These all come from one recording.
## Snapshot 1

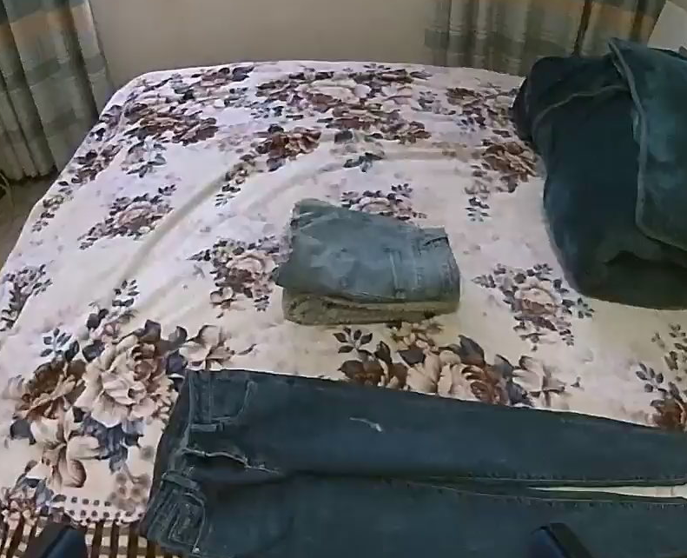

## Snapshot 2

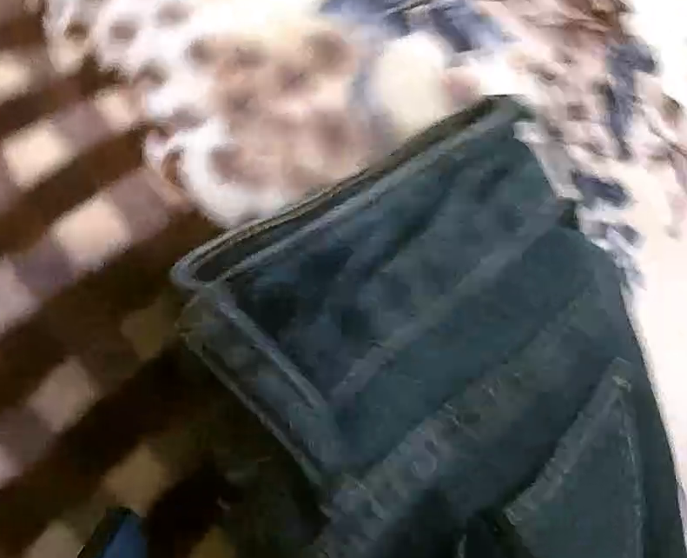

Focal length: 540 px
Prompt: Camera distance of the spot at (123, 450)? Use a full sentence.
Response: Seen from the camera, the spot at (123, 450) lies at a depth of 5.4 in.

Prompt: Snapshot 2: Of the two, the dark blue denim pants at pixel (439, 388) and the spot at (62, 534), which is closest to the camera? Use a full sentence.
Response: Weighing the dark blue denim pants at pixel (439, 388) against the spot at (62, 534) for camera distance, the nearer is the spot at (62, 534).

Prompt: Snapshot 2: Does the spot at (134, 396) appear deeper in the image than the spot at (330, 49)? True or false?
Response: false

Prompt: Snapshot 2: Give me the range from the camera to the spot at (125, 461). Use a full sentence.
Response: Relative to the camera, the spot at (125, 461) sits at a depth of 5.4 in.

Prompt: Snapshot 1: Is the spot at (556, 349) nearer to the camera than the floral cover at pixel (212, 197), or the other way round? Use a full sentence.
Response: Between the floral cover at pixel (212, 197) and the spot at (556, 349), the lens is nearest to the spot at (556, 349).

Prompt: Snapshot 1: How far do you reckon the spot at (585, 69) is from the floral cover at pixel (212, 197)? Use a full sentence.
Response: The real-world distance between the spot at (585, 69) and the floral cover at pixel (212, 197) is approximately 39.4 in.

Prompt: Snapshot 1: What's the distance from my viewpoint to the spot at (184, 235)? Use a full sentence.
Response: In camera coordinates, the spot at (184, 235) has a depth of 43.9 in.

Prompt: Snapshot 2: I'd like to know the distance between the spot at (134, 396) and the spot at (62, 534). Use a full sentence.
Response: The straight-line distance between the spot at (134, 396) and the spot at (62, 534) is 1.8 in.

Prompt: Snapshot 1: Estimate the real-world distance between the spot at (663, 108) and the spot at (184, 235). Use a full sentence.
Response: The spot at (184, 235) lies at a distance from the spot at (663, 108) of about 43.4 in.

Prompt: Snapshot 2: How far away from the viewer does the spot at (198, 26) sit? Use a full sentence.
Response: From the lens, the spot at (198, 26) is about 7.1 in away.

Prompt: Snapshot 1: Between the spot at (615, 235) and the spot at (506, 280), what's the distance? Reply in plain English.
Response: Straight-line distance, the spot at (615, 235) to the spot at (506, 280): 9.8 in.

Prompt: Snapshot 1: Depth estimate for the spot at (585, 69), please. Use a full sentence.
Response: The spot at (585, 69) appears at a camera distance of 47.4 in.

